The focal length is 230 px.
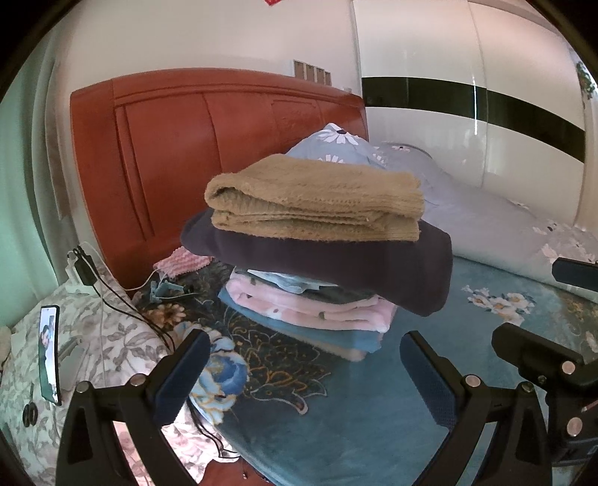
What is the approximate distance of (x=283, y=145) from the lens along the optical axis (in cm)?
81.1

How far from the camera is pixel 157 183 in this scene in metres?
0.485

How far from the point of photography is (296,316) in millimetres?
352

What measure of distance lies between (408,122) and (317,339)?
183.1cm

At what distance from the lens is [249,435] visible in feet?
0.777

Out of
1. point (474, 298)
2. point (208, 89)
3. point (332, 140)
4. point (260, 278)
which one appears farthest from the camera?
point (332, 140)

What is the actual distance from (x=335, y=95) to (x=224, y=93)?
791mm

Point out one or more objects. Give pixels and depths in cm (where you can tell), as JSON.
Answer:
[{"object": "tan knit sweater", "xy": [318, 198], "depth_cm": 22.7}, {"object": "phone", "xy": [49, 353]}, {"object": "teal floral bed cover", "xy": [355, 411], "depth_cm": 26.5}, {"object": "floral pillow", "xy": [93, 337]}, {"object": "white wardrobe", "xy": [467, 94]}, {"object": "red headboard", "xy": [187, 150], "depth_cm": 52.5}]

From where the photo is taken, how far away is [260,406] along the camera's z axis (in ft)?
0.903

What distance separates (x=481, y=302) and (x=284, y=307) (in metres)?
0.459

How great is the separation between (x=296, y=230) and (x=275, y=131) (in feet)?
2.262

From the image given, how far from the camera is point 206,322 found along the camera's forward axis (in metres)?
0.409

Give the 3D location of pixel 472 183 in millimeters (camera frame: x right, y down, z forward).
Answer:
(1320, -618, 1360)

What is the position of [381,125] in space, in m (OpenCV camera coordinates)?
(0.648, -1.130, 1.569)

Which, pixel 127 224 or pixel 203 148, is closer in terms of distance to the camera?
pixel 127 224

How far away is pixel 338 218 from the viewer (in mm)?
245

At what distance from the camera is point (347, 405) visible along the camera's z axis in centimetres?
27.5

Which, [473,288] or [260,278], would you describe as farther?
[473,288]
